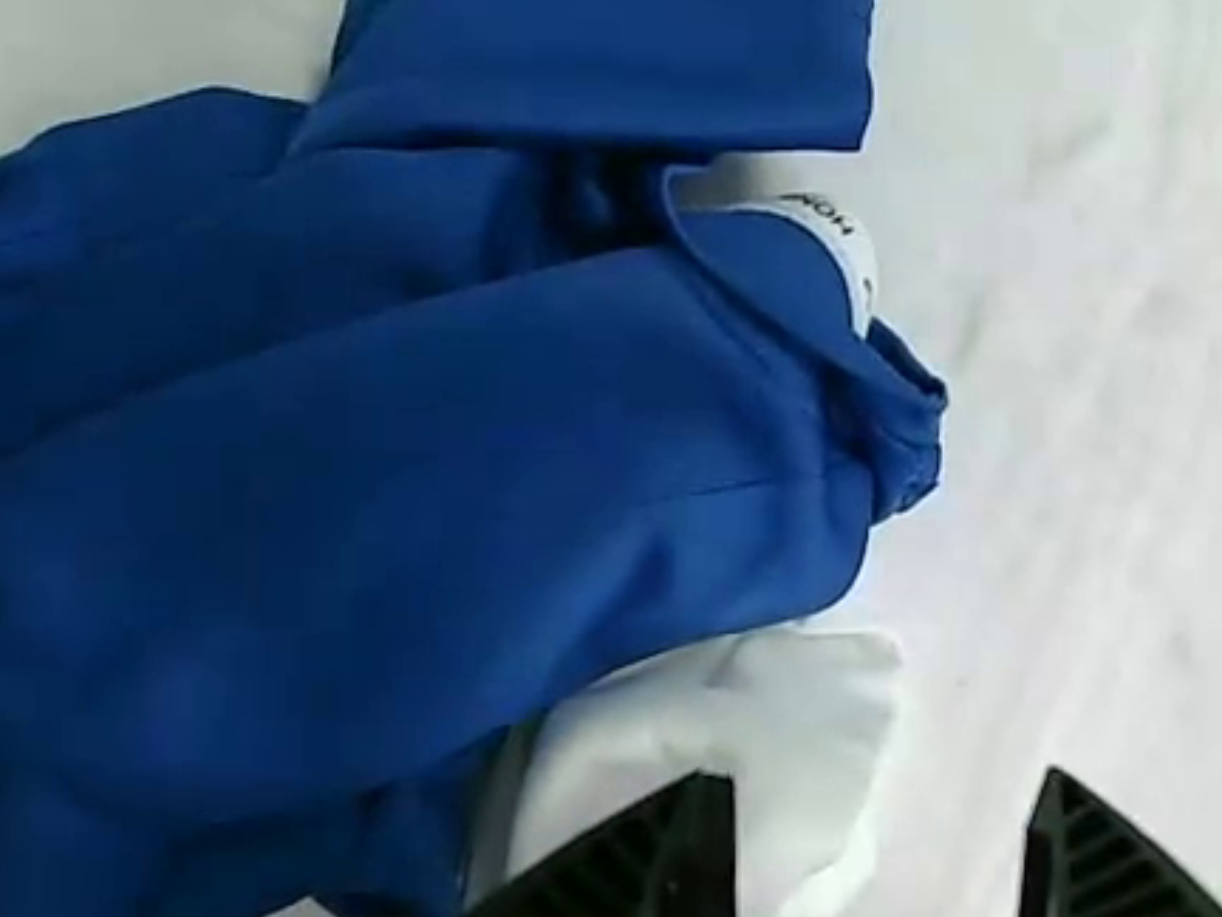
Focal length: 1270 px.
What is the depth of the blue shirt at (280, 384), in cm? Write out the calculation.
Physical size: about 12.8 cm
Edges: (59, 128), (554, 702)
Apparent size = sqrt((554 - 59)^2 + (702 - 128)^2) = 758 px
Distance from the camera = focal length * physical size / apparent size = 1270 * 12.8 / 758 = 21.4 cm
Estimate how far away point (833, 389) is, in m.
0.20
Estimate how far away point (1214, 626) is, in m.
0.24
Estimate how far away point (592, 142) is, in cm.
20.8
